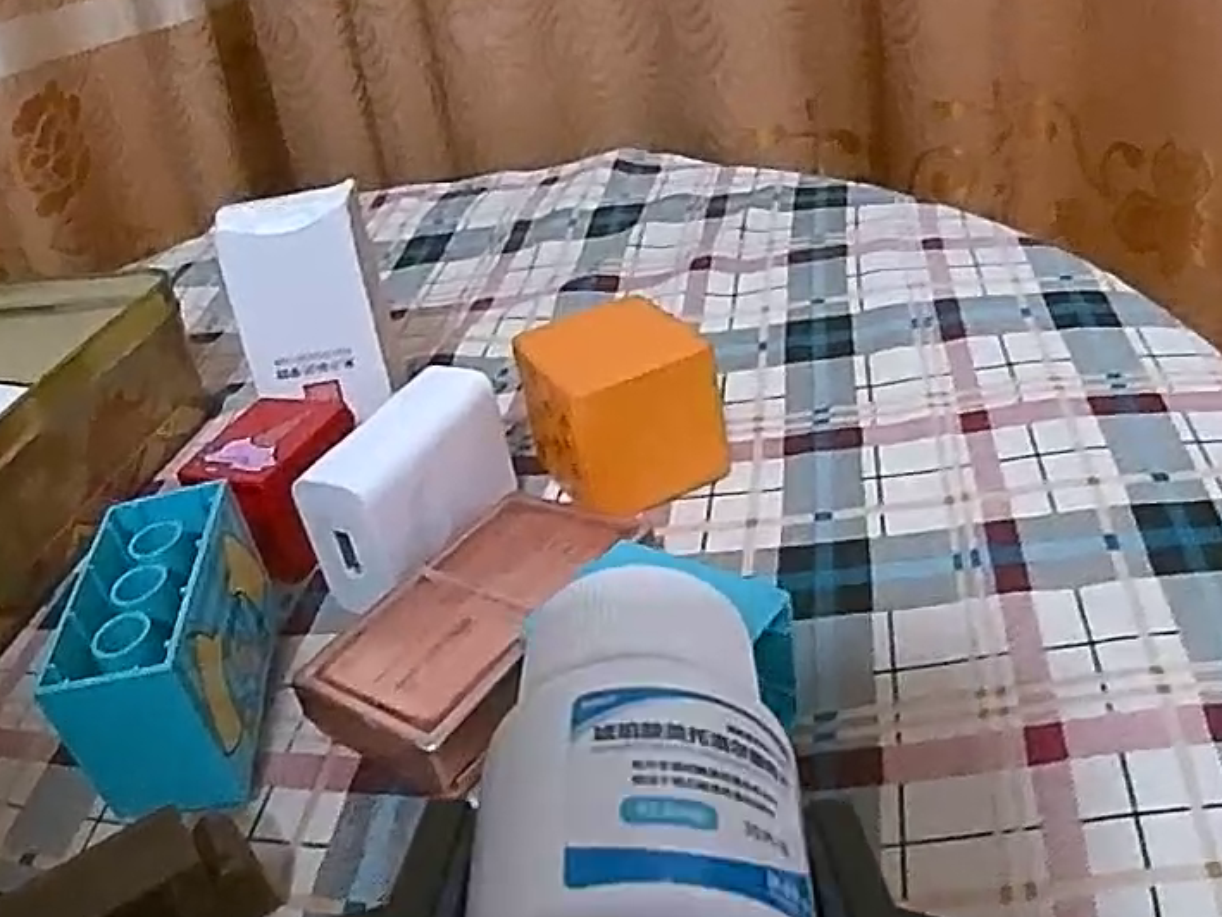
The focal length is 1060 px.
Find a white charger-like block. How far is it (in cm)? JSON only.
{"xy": [405, 481], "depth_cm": 23.0}
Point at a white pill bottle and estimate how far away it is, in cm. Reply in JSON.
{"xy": [647, 817], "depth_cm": 9.4}
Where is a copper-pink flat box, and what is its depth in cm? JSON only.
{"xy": [431, 654], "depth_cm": 20.6}
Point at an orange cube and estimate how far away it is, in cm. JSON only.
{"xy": [621, 404], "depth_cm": 24.2}
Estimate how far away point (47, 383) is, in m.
0.265
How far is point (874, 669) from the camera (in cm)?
20.3
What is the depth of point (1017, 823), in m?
0.166
